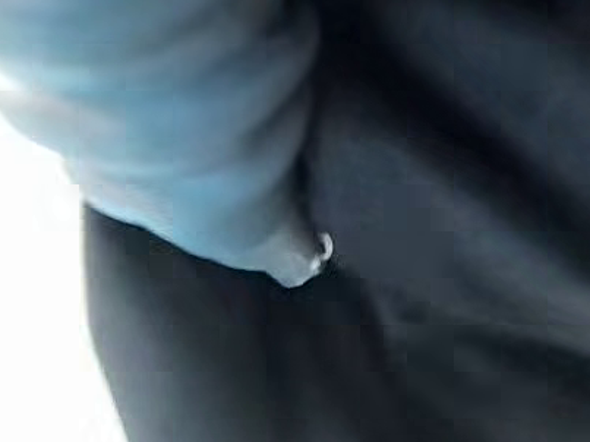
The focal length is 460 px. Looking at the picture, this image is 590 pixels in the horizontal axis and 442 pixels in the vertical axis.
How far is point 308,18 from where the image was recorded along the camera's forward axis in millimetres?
75

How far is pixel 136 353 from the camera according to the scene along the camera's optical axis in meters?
0.113

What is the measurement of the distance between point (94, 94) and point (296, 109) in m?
0.031

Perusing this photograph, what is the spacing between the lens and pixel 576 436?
4.67 inches

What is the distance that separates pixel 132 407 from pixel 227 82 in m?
0.083

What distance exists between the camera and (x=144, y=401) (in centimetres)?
11.2

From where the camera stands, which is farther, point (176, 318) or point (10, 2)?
point (176, 318)

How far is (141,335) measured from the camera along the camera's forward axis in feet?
0.370

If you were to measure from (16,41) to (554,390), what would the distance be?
5.49 inches

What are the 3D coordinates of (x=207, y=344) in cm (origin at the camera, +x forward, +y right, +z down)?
(11.3, -2.1, 3.0)

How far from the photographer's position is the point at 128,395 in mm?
114

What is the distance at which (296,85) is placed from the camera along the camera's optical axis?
0.080 metres

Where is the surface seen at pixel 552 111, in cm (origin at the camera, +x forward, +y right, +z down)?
(8.6, 5.0, -2.1)

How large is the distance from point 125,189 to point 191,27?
0.118 ft

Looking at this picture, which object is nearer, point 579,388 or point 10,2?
point 10,2

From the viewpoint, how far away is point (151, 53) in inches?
2.51

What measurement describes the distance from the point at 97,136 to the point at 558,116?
0.272 feet

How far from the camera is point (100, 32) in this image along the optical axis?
61mm

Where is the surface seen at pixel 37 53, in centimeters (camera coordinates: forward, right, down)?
(6.5, -3.4, -2.2)

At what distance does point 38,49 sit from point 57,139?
0.018 meters
